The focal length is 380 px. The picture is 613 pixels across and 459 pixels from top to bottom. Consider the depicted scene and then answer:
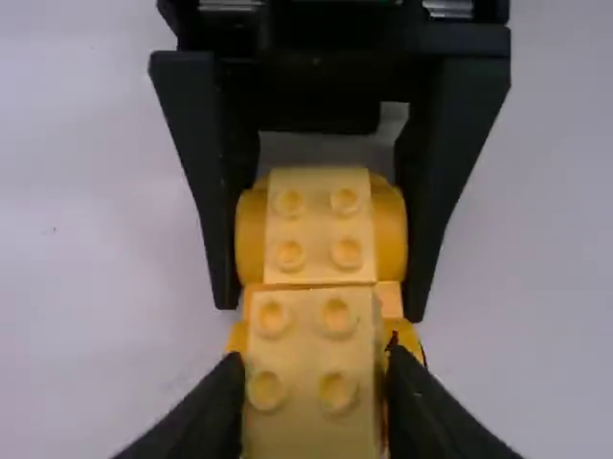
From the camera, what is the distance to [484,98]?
0.099 metres

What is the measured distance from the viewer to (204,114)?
0.341 feet

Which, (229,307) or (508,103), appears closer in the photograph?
(229,307)

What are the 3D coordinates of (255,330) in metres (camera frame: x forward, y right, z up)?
(0.090, -0.014, -0.023)

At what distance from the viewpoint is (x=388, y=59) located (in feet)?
0.337

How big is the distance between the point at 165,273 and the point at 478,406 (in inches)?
4.96

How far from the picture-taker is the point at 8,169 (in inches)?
6.97

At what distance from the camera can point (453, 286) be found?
0.144m

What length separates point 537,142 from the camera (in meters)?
0.170

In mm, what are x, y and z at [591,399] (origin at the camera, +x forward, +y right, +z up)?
(125, 93, -56)

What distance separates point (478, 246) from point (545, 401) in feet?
0.193

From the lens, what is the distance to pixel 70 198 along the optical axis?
0.169 meters

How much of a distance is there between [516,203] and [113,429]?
0.177 meters

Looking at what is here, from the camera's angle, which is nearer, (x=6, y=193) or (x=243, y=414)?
(x=243, y=414)

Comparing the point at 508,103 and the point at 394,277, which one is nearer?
the point at 394,277

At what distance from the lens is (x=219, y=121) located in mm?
105

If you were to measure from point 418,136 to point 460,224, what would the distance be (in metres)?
0.055
